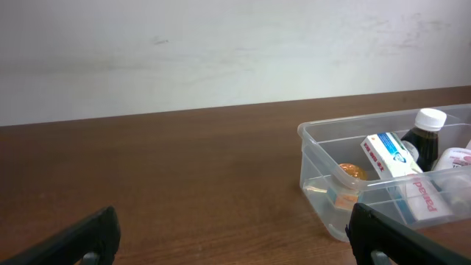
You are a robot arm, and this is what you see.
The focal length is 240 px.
### Left or right of the claw is the dark bottle at (419, 140)? Return JSON.
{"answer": "right"}

### Is the container at (333, 137) within a radius of 6 inches around the gripper fingertips? Return JSON.
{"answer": false}

### Going 20 inches along the direction the fingers point: short of the dark bottle at (419, 140) still? Return JSON.
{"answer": false}

